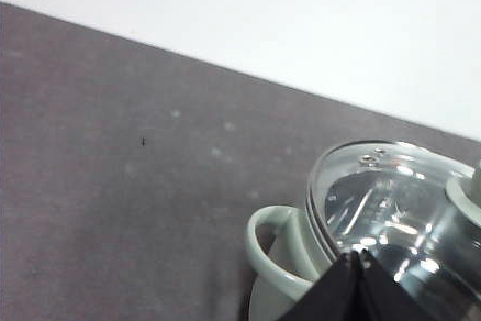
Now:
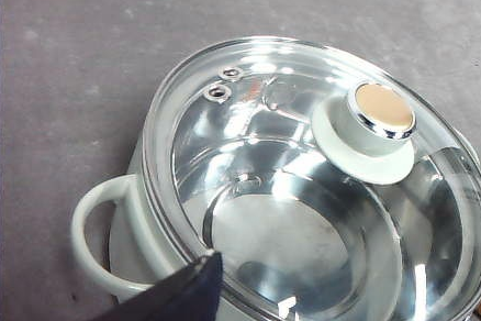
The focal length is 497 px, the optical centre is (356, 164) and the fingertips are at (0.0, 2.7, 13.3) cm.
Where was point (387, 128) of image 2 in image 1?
out of view
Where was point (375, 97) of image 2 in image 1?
out of view
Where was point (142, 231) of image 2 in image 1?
[299, 250]
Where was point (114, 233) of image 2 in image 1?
[257, 287]
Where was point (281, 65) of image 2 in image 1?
[415, 170]
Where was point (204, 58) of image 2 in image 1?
[350, 149]
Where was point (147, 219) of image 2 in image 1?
[305, 240]
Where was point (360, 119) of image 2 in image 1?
out of view
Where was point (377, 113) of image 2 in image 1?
out of view
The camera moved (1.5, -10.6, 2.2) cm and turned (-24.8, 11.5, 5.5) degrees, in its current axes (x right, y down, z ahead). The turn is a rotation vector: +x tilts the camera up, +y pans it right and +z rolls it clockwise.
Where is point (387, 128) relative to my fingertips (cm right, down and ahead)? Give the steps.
Same point in image 1: out of view, so can't triangulate
Depth by eye ≈ 28.1 cm
Right of the camera = (x - centre x) × depth / focal length = (387 - 356) × 28.1 / 497 = 1.8 cm
Down from the camera = (y - centre y) × depth / focal length = (128 - 164) × 28.1 / 497 = -2.0 cm
Offset = (right, down, depth) - fingertips = (1.8, -2.0, 28.1) - (0.0, 2.7, 13.3) = (1.8, -4.7, 14.8) cm
If I closed now, would that point be between the fingertips? no
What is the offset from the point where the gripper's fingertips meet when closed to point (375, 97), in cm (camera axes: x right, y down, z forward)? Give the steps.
Same point in image 1: out of view, so can't triangulate
Depth by eye ≈ 29.4 cm
Right of the camera = (x - centre x) × depth / focal length = (375 - 356) × 29.4 / 497 = 1.1 cm
Down from the camera = (y - centre y) × depth / focal length = (97 - 164) × 29.4 / 497 = -4.0 cm
Offset = (right, down, depth) - fingertips = (1.1, -4.0, 29.4) - (0.0, 2.7, 13.3) = (1.1, -6.7, 16.1) cm
If I closed now, would that point be between the fingertips? no
